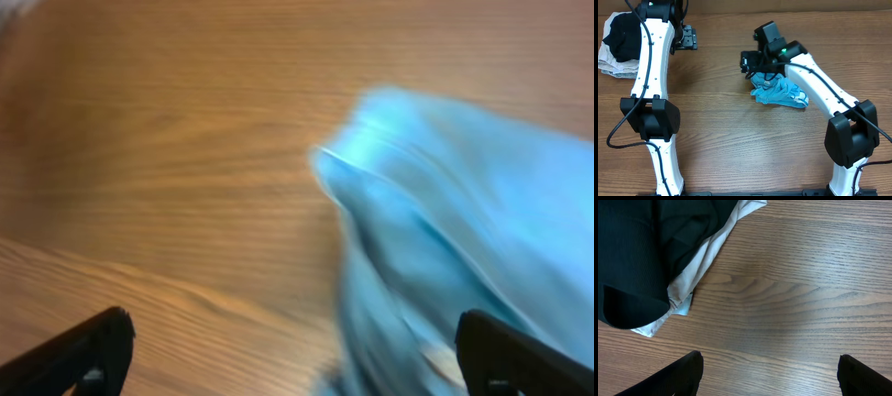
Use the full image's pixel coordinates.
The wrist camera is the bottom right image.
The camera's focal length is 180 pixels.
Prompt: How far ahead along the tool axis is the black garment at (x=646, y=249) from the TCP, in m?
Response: It's 0.077 meters.

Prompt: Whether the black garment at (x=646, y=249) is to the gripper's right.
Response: No.

